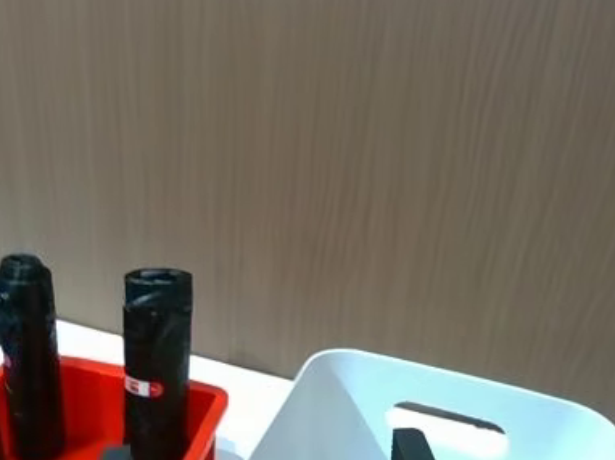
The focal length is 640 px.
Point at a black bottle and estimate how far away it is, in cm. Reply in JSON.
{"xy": [160, 293], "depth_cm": 41.1}
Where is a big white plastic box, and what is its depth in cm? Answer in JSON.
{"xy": [557, 457], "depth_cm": 41.3}
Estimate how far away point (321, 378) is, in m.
0.443
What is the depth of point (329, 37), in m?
0.483
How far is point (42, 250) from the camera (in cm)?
66.2
